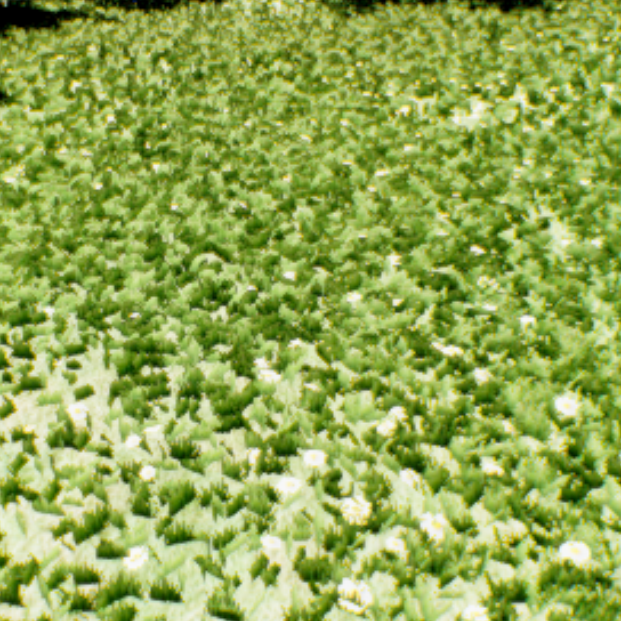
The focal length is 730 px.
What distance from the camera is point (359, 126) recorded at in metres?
5.42

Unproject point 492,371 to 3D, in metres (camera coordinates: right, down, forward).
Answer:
(0.69, 0.24, 3.07)

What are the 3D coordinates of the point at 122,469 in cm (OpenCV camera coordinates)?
(-65, 54, 241)

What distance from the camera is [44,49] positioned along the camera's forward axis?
7403 mm

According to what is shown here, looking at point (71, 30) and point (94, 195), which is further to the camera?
point (71, 30)

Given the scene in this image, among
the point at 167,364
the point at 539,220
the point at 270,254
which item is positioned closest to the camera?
the point at 167,364

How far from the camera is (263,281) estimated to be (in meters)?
3.47

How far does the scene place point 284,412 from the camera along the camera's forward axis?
272 cm

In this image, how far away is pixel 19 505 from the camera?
2.33 meters

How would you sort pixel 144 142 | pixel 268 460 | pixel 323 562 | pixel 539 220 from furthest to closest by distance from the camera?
pixel 144 142
pixel 539 220
pixel 268 460
pixel 323 562

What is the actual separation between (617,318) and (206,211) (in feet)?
6.88

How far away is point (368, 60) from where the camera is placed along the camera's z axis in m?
7.10

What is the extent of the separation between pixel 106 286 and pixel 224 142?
1898 millimetres

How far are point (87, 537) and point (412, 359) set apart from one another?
1458 millimetres

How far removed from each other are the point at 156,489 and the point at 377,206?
235 centimetres

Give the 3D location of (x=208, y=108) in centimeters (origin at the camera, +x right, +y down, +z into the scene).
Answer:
(-82, -157, 562)

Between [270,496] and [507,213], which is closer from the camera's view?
[270,496]

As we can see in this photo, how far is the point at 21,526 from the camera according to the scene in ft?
7.32

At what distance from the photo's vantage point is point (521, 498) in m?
2.52

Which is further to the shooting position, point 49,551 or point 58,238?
point 58,238

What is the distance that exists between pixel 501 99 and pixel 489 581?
4.88 m

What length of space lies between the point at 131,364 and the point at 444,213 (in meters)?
2.14

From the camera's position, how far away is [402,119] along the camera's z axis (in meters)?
5.51
